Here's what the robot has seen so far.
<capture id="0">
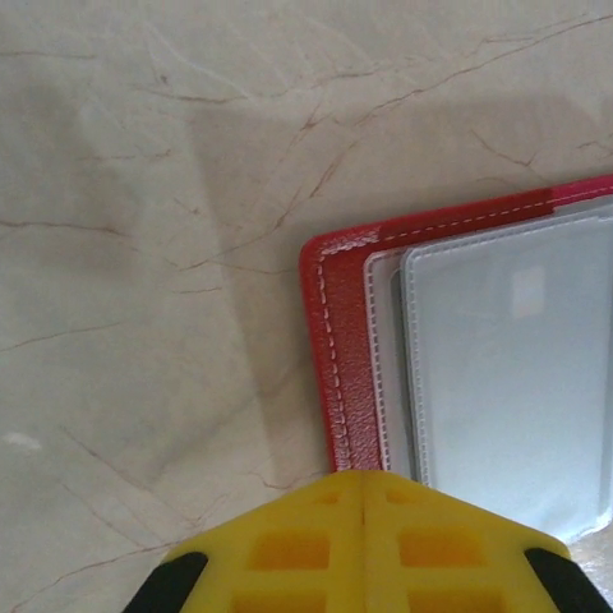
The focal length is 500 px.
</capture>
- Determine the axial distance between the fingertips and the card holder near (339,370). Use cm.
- approximately 1.7 cm
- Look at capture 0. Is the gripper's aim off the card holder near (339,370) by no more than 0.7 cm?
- no
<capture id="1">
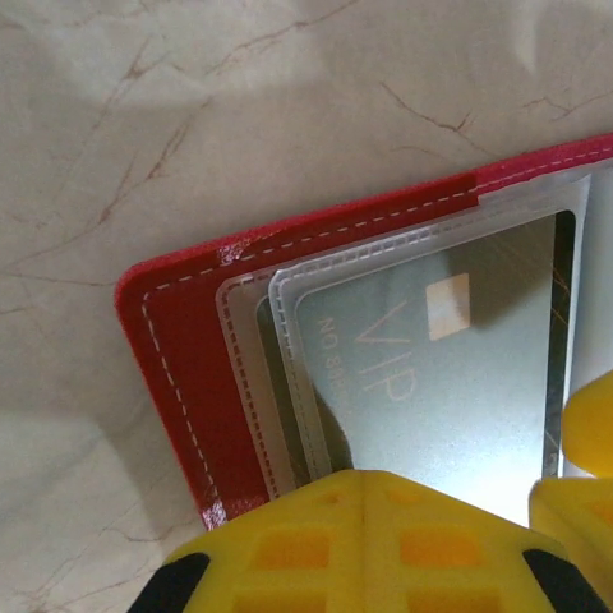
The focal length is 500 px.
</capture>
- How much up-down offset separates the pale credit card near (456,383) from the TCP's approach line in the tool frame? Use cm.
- up by 1.7 cm
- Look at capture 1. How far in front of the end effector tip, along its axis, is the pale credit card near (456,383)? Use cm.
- approximately 1.2 cm
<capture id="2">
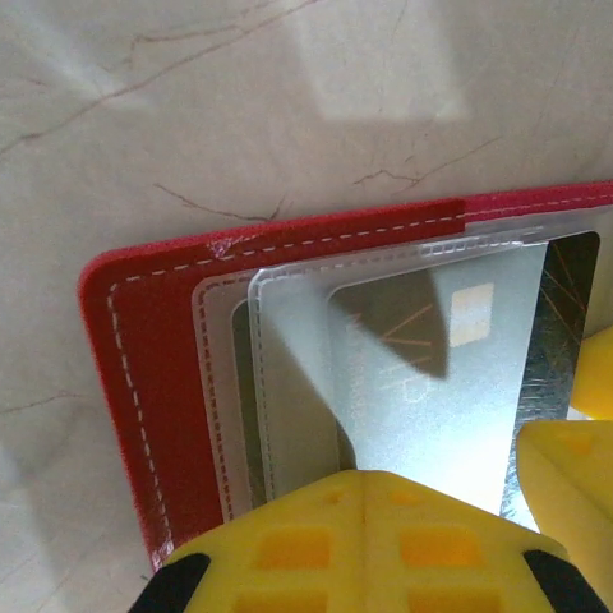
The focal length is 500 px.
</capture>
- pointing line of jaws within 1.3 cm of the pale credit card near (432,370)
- no
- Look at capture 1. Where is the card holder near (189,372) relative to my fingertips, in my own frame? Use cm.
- left by 2.7 cm, up by 3.0 cm and back by 0.4 cm
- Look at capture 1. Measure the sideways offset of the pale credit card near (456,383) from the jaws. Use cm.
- right by 1.8 cm
